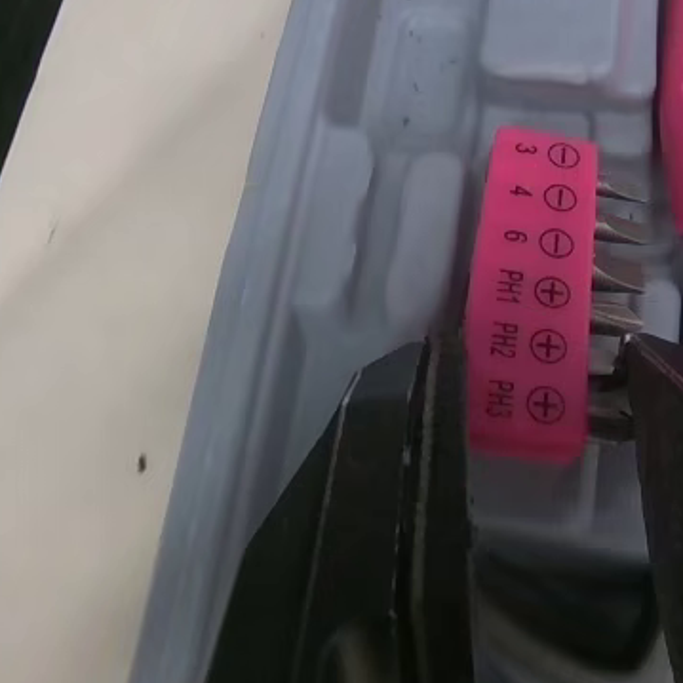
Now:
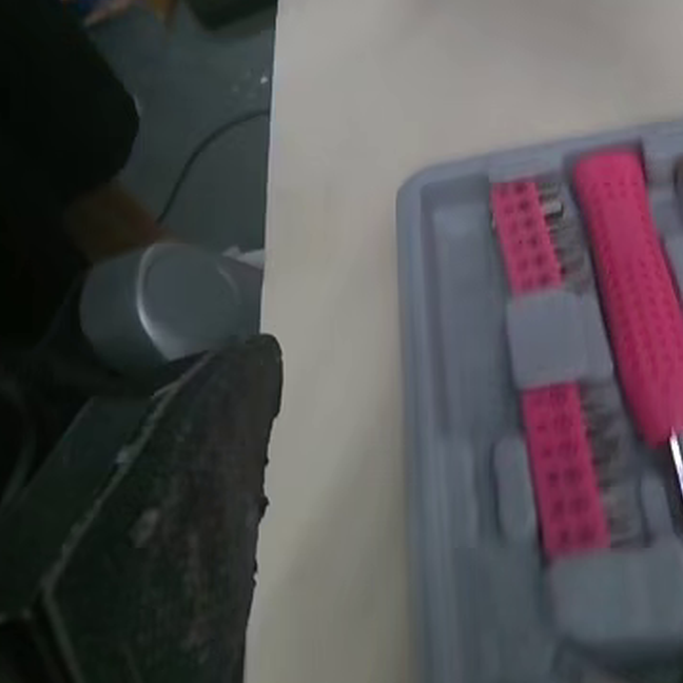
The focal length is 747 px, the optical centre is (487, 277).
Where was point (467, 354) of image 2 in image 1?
[416, 5]
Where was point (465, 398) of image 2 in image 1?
[392, 74]
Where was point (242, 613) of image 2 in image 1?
on the gripper
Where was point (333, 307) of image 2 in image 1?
out of view
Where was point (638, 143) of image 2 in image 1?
out of view
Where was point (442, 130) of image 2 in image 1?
out of view
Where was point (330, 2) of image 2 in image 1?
out of view
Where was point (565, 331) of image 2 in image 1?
out of view
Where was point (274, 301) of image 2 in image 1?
out of view
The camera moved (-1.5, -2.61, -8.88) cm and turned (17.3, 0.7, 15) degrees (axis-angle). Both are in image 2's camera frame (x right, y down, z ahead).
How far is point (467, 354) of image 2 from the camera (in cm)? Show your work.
In image 1: (416, 5)
Lens distortion: small
Corrected for the turn = (416, 5) rotated by (-17.3, -0.7, -15) degrees = (375, 266)
Shift in x = 375 - 467 = -92 px
Pixels from centre = 375 - 487 = -112 px
Depth = (focal length * move right - pixels from centre * move ahead) / shift = (747 * (-1.5) - (-112) * (-8.88)) / (-92) = (-1120.5 - 994.56) / (-92) = -2115.06 / (-92) = 23.0 cm
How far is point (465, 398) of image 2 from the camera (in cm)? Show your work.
In image 1: (392, 74)
Lens distortion: small
Corrected for the turn = (392, 74) rotated by (-17.3, -0.7, -15) degrees = (367, 333)
Shift in x = 367 - 465 = -98 px
Pixels from centre = 367 - 487 = -120 px
Depth = (focal length * move right - pixels from centre * move ahead) / shift = (747 * (-1.5) - (-120) * (-8.88)) / (-98) = (-1120.5 - 1065.6) / (-98) = -2186.1 / (-98) = 22.3 cm
